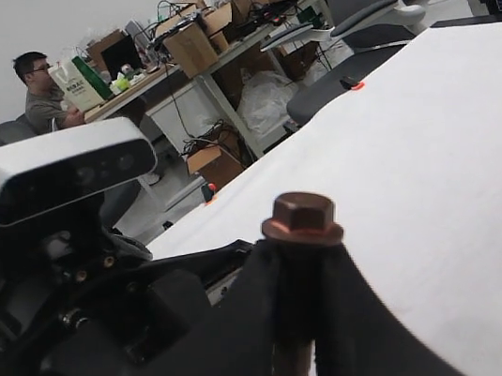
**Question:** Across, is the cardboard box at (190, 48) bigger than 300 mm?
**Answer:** no

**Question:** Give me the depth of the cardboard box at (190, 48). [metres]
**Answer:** The depth is 1.972 m.

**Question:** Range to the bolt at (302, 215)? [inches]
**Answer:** Maybe 4.1 in.

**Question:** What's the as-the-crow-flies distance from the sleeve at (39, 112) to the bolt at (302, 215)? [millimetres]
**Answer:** I'd say 3030 mm.

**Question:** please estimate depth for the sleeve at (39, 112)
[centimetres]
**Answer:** About 270.7 cm.

